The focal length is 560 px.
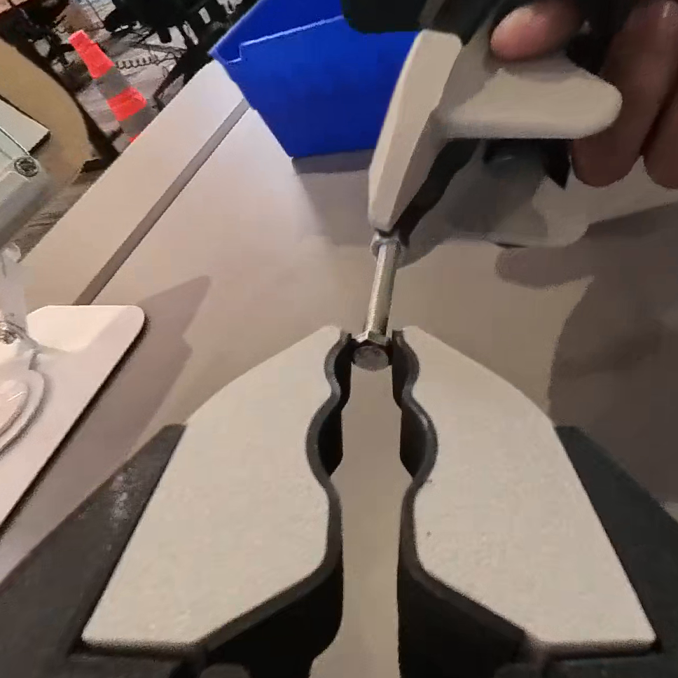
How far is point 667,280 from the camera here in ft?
0.856

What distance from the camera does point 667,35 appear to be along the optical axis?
0.166 metres

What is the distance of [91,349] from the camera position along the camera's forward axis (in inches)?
17.26

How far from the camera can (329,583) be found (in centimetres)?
6.9

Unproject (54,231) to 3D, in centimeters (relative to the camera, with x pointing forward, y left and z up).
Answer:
(64.4, 30.4, 11.3)

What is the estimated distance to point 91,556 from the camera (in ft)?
0.240

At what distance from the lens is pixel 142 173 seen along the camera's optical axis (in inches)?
25.82

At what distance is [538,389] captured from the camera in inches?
9.93

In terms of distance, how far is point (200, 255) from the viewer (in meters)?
0.474

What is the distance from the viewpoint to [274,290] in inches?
15.59
